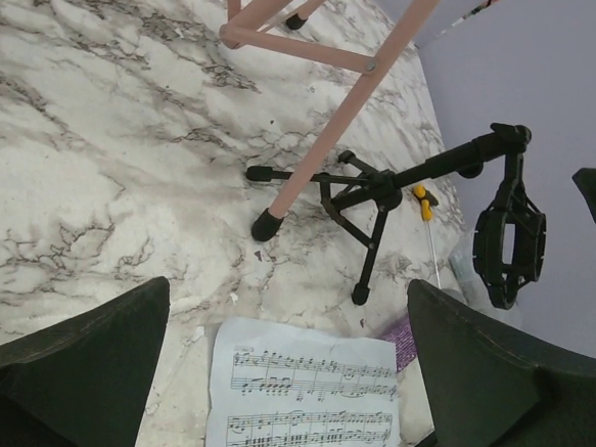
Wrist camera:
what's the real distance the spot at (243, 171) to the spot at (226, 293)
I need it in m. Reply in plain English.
approx 0.110 meters
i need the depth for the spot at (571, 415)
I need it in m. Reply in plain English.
Close to 0.056 meters.
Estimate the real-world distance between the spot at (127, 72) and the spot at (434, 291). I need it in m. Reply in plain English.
approx 0.264 meters
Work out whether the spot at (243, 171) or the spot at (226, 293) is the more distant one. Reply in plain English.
The spot at (243, 171) is deeper.
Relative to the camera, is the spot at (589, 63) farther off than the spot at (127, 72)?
Yes.
